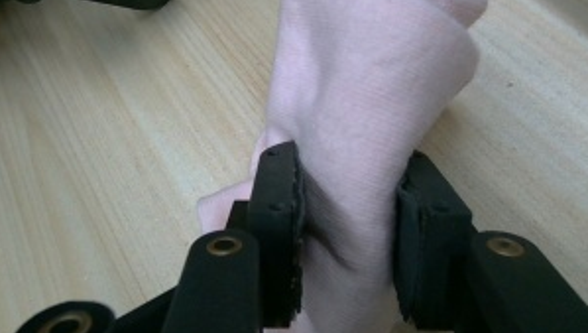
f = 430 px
How far does the camera sit from the pink cloth near (374, 66)? Approximately 78 millimetres.
Which is closer to where the photo was taken from, pixel (268, 54) or pixel (561, 134)? Pixel (561, 134).
How far does pixel (394, 67) lie from the point of view of this shot? Approximately 77 millimetres.
Quick one: depth of pixel (262, 211)? Approximately 72 millimetres.
For this image, determine the depth of pixel (101, 152). Approximately 156 millimetres.
please estimate depth for pixel (229, 150) Approximately 138 millimetres.
